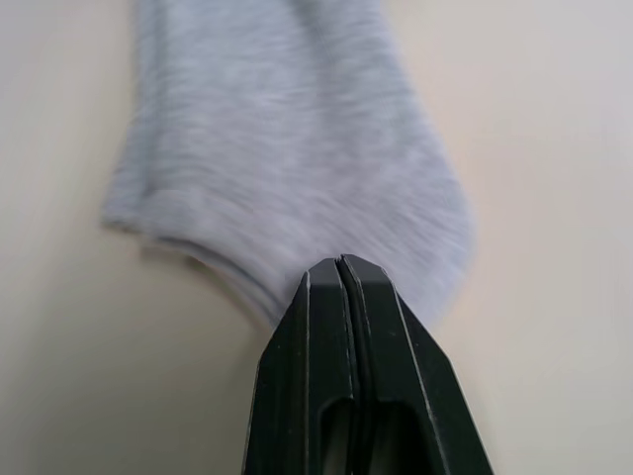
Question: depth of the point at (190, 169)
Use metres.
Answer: 0.099

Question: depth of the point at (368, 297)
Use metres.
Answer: 0.070

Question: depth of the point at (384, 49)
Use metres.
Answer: 0.127

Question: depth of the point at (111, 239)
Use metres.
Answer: 0.102

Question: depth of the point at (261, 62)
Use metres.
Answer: 0.122

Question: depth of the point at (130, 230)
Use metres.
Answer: 0.102

